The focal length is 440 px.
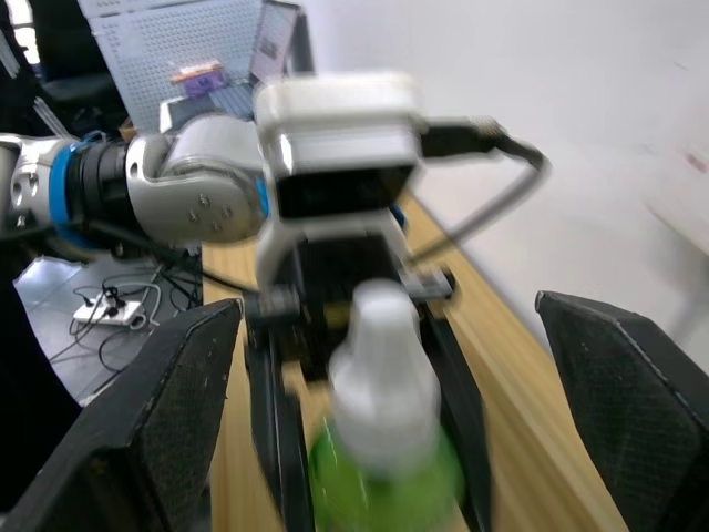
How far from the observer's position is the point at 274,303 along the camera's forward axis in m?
0.15

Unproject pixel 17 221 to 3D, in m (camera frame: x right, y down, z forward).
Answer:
(-0.181, -0.025, 0.227)

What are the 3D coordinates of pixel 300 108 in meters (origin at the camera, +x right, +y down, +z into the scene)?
(-0.014, -0.040, 0.109)

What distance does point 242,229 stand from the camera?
23.1 cm

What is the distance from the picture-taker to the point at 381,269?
15.3cm

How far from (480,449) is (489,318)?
29.4 centimetres

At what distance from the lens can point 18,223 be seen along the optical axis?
0.23 metres

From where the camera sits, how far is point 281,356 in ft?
0.50

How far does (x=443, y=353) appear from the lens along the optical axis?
14.5cm

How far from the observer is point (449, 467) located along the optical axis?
119 millimetres

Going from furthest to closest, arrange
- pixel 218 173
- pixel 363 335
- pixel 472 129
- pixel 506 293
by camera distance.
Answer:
pixel 506 293
pixel 218 173
pixel 472 129
pixel 363 335

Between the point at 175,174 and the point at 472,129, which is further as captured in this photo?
the point at 175,174

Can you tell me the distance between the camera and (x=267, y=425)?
12.5 cm

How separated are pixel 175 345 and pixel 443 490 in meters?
0.08

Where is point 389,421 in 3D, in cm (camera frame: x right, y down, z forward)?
(0.8, 3.7, 10.3)

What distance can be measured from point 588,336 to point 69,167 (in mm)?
248

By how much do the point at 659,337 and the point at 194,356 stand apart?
0.08 meters

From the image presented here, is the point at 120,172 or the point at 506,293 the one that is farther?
the point at 506,293

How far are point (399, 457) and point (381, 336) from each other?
0.111 ft

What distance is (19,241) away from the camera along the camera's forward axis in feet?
0.79

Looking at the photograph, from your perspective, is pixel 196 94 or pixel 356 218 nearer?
pixel 356 218

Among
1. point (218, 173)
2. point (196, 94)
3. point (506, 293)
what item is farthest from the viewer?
point (196, 94)

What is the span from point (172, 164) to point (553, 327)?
0.625 ft
